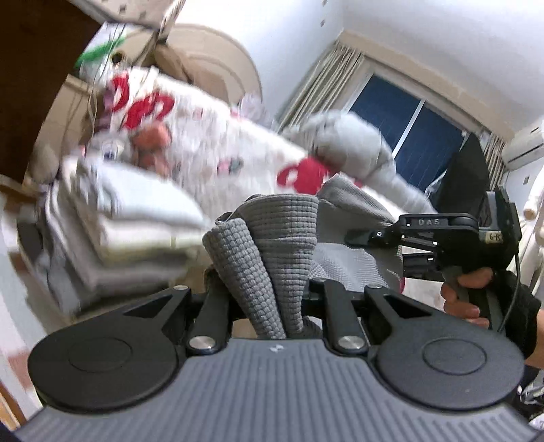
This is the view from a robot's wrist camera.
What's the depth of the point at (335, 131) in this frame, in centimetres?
70.4 cm
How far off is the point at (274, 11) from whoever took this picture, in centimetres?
150.9 cm
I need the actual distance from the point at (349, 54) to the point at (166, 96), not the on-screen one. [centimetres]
260.7 cm
